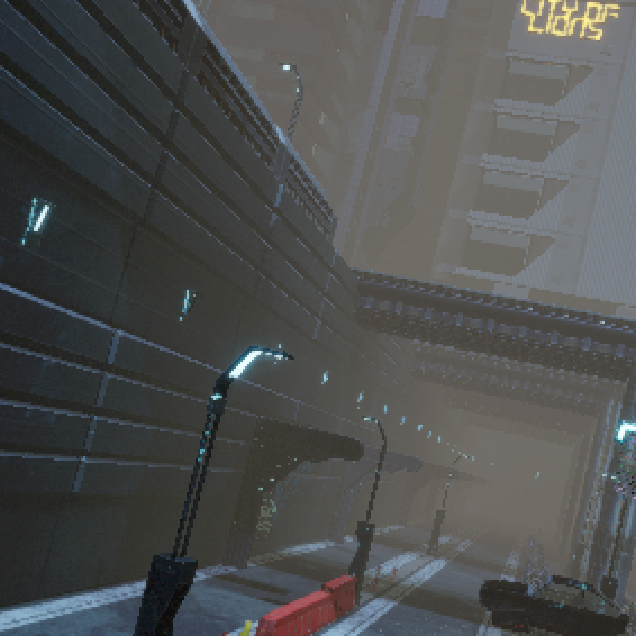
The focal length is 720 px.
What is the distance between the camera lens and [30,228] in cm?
1378

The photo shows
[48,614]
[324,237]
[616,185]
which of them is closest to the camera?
[48,614]

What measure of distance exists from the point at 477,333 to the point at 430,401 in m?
25.3

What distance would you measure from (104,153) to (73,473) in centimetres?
642

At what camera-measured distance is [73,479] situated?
15.6 meters

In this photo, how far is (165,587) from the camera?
9911 millimetres

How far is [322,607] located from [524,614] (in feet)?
17.2

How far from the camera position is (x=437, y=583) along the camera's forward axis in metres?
28.2

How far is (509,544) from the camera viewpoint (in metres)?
54.8

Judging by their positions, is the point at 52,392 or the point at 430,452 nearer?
the point at 52,392

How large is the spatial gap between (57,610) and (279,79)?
5427 centimetres

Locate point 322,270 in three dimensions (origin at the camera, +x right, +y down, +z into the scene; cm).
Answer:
(35, -158, 2733)

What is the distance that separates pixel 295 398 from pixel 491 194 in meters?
51.5

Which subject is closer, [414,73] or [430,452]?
[430,452]

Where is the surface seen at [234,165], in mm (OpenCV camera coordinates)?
(-1995, -3831, 20056)

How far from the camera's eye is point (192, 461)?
20.3 meters

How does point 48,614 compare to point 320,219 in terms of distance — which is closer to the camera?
point 48,614

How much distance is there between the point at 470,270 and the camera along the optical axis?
71624mm

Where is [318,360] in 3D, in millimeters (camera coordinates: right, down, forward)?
(162, 1869, 29211)

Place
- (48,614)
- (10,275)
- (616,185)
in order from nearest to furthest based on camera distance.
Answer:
(10,275)
(48,614)
(616,185)

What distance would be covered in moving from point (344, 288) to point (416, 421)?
2367cm

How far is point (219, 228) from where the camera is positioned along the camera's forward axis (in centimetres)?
1965

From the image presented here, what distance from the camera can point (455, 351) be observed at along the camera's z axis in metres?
44.2
